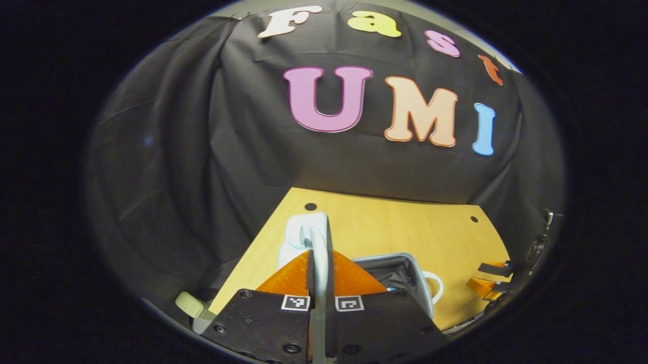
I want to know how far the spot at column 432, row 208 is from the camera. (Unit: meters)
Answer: Close to 0.64 m.
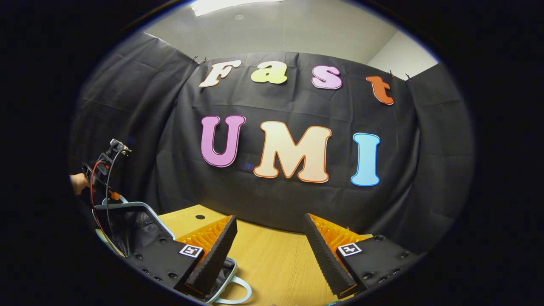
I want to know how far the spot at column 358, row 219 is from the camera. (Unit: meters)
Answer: Close to 0.57 m.
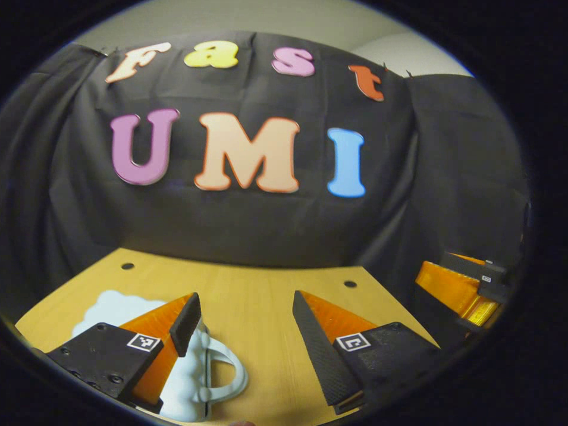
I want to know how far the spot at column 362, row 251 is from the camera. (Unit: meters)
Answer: Close to 0.80 m.
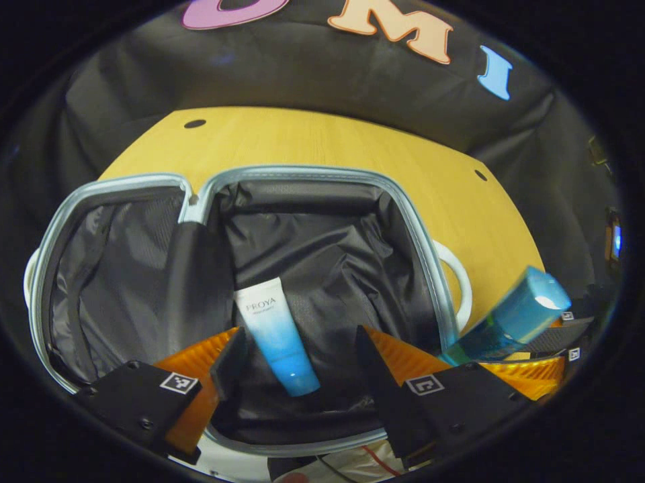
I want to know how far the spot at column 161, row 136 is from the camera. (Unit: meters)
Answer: Close to 0.33 m.
